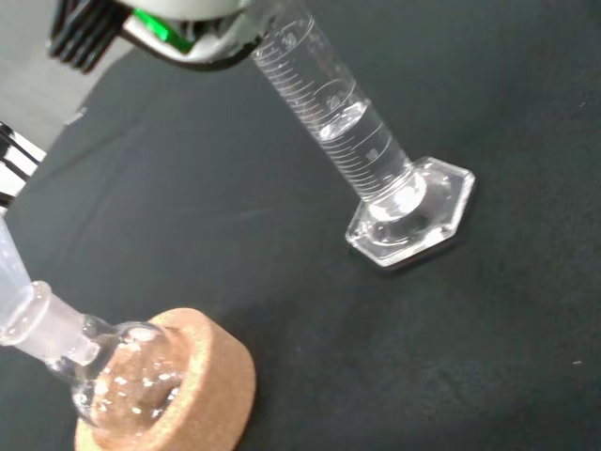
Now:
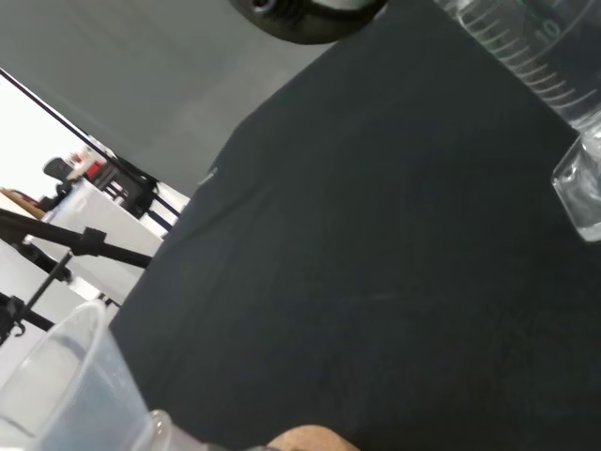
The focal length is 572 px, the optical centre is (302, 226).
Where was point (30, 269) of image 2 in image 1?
out of view
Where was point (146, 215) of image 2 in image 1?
[1, 163]
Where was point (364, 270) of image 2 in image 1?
[230, 194]
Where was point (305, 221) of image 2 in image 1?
[177, 155]
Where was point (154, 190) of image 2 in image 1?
[10, 135]
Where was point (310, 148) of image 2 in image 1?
[184, 90]
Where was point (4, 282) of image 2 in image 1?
out of view
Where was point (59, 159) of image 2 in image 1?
out of view
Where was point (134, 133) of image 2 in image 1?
out of view
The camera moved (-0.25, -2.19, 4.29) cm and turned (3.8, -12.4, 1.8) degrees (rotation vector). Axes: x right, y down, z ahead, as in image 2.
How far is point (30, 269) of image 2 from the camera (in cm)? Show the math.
Match in image 1: out of view, so can't triangulate
Estimated depth ≈ 279.3 cm
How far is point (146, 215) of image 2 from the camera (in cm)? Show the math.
Match in image 1: (1, 163)
Lens distortion: small
Corrected for the turn = (1, 163) rotated by (-3.8, 12.4, -1.8) degrees = (145, 212)
Parallax in y = 212 − 215 = -3 px, too small to triangulate
Estimated depth ≈ 325.5 cm
